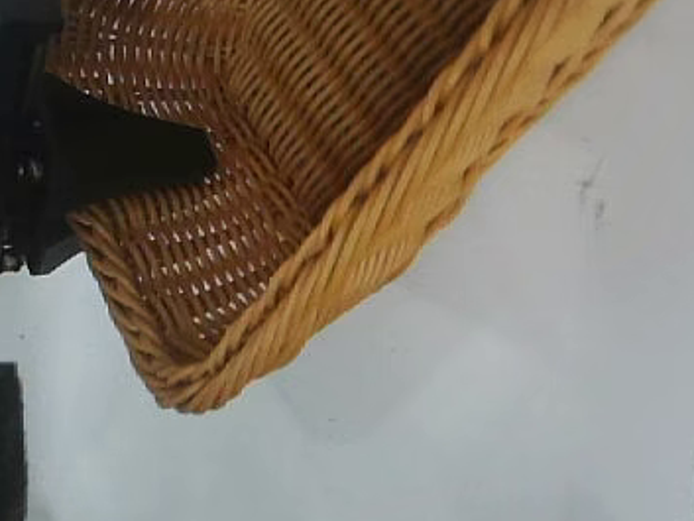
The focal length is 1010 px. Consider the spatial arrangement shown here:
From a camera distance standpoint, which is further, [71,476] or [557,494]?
[71,476]

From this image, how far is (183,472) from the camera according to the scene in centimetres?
43.9

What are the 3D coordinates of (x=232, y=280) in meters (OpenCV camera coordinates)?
(-0.039, 0.007, 0.346)

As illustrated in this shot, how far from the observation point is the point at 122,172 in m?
0.325

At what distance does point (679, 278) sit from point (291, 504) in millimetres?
180

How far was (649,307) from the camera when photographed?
0.293m

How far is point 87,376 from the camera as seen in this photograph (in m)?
0.486

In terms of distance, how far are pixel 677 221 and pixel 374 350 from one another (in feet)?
0.401

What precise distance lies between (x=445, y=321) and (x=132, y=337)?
0.336ft

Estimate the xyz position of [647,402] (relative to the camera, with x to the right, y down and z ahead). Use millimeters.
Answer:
(86, 40, 293)

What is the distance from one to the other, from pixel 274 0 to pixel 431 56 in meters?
0.080

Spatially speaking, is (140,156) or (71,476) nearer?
(140,156)

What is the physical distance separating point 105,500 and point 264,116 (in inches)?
8.03

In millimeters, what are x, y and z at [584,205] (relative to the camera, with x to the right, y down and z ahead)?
(73, -17, 306)

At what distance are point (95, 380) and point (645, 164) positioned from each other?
29.1cm

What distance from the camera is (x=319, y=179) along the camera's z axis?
0.368m

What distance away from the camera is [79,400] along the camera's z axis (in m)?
0.492

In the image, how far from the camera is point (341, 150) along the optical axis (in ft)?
1.186

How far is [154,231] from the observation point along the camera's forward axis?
342 mm

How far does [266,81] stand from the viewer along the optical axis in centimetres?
38.6

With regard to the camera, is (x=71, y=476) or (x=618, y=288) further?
(x=71, y=476)
